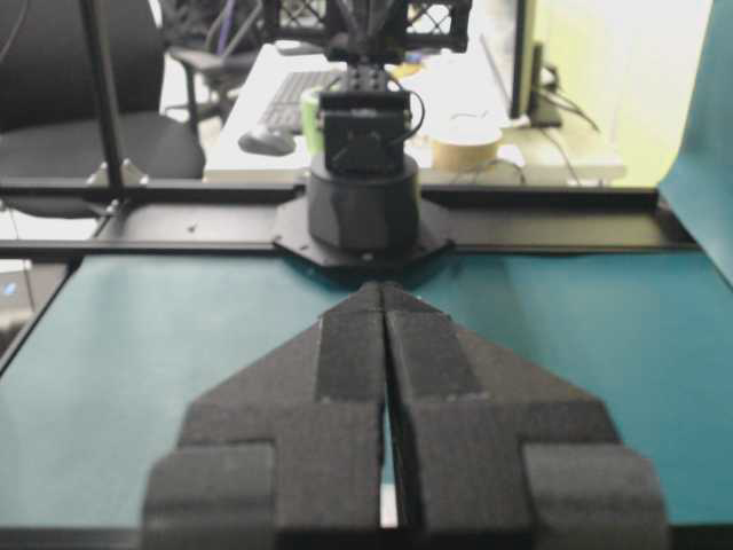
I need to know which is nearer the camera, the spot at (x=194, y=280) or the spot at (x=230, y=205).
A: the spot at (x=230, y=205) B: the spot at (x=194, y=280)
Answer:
B
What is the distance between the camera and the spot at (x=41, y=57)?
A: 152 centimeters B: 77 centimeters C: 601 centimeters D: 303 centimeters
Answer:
A
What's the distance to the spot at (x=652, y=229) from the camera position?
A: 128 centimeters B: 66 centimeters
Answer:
B
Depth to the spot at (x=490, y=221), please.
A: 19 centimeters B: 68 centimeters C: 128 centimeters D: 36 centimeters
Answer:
B
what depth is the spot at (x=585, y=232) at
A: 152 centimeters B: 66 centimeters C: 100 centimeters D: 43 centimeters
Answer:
B
